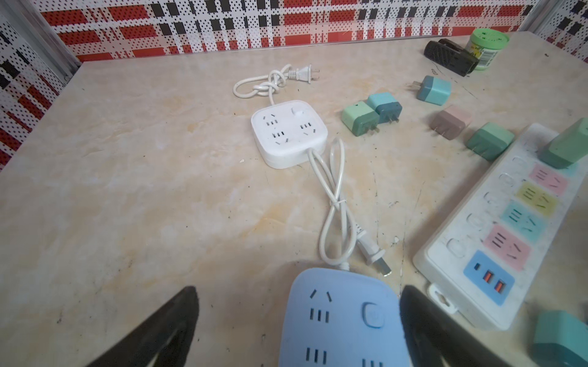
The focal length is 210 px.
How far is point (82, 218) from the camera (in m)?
0.246
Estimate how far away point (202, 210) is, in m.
0.255
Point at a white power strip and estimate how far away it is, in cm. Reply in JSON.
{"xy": [480, 257], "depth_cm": 19.9}
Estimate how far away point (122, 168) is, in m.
0.288
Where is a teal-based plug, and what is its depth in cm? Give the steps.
Pixel: (360, 117)
Opposite edges: (350, 106), (370, 129)
Span in the image = √((370 − 350)² + (129 − 106)²) = 30 px
Physical span ≈ 4.7 cm
Distance = focal length × physical span / span in the image = 210 × 4.7 / 30 = 32.9 cm
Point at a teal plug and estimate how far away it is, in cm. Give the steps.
Pixel: (382, 102)
Opposite edges: (377, 93), (393, 120)
Span in the image = √((393 − 377)² + (120 − 93)²) = 31 px
Physical span ≈ 5.1 cm
Distance = focal length × physical span / span in the image = 210 × 5.1 / 31 = 34.5 cm
